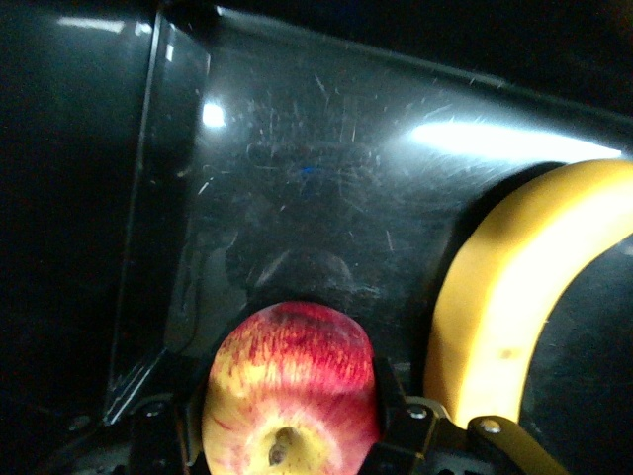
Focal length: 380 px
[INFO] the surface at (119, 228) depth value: 16.7 cm
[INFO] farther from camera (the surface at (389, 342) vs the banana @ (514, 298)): The surface at (389, 342)
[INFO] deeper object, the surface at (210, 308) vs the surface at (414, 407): The surface at (210, 308)
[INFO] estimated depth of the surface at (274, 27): 16.2 cm
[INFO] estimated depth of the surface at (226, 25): 16.2 cm
